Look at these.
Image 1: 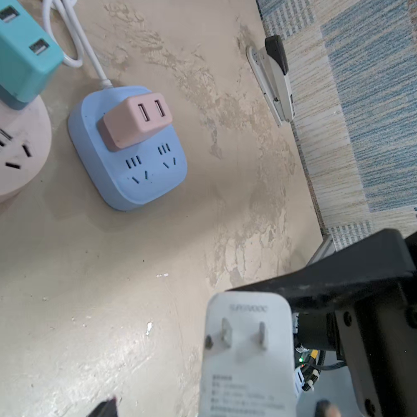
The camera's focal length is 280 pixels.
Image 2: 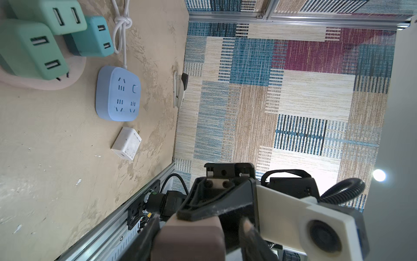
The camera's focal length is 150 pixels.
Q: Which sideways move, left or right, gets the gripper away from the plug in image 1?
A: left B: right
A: B
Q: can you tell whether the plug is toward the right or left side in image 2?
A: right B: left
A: B
